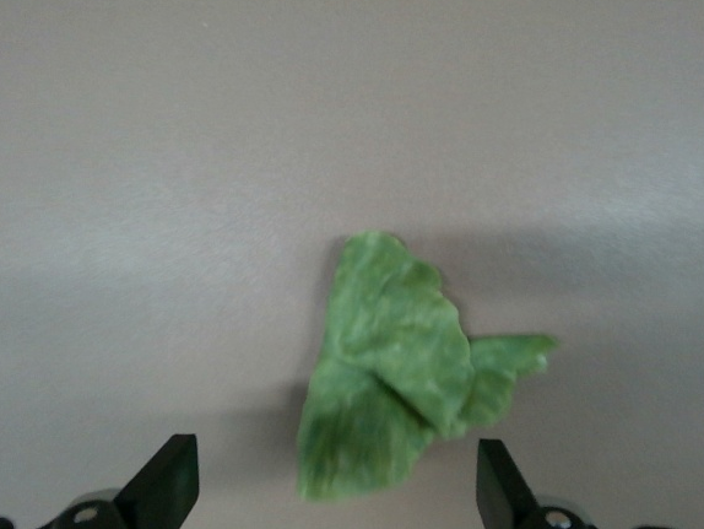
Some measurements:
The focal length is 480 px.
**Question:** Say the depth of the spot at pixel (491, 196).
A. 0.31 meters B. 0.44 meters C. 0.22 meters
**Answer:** C

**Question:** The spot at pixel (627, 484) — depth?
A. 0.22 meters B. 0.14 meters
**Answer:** A

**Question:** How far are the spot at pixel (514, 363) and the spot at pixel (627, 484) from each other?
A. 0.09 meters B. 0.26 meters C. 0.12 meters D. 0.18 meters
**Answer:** A

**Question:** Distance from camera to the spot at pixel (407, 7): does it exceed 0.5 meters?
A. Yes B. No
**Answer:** B

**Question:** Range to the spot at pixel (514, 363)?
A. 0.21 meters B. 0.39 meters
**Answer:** A

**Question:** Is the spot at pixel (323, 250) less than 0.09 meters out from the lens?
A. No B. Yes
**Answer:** A

